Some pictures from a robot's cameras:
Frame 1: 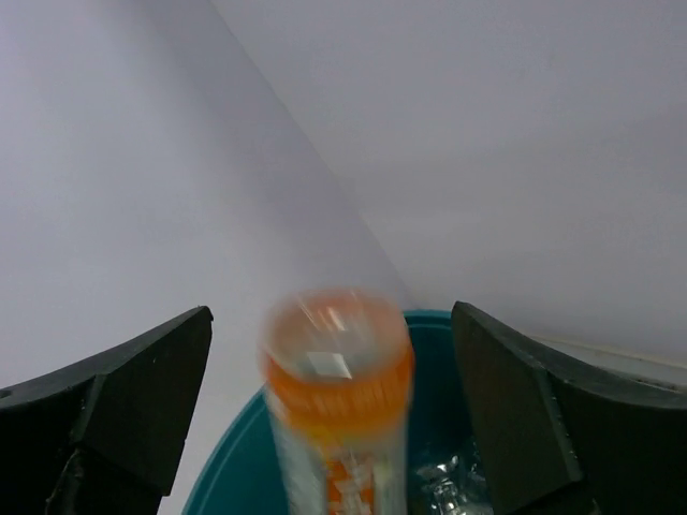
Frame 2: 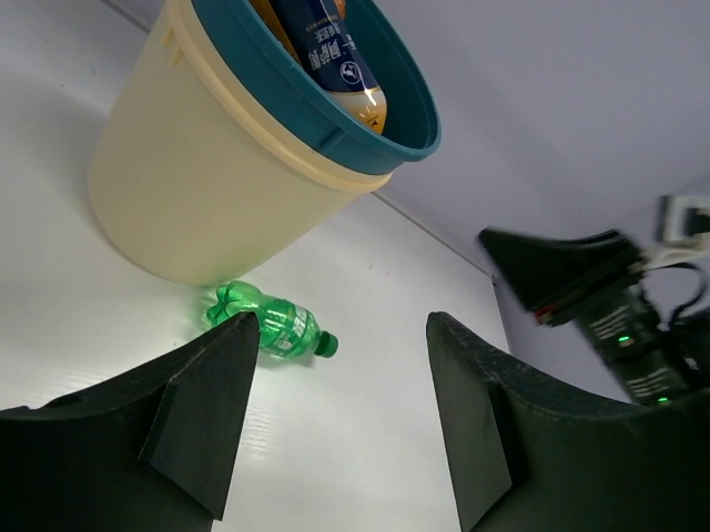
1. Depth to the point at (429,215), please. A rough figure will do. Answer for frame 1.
21 inches
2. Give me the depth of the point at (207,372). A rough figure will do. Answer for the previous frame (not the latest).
21 inches
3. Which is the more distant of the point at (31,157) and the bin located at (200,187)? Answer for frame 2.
the point at (31,157)
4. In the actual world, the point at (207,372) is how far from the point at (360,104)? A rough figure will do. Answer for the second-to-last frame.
15 inches
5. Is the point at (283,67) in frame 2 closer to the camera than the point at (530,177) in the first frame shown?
yes
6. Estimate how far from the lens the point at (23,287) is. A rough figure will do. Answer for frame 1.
16 inches
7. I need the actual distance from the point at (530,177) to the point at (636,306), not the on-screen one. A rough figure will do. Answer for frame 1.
7 inches
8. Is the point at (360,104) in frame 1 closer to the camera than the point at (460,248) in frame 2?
yes
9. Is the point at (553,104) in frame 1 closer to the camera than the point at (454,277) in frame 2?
yes
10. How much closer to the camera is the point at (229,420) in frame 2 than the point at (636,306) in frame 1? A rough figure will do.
12 inches
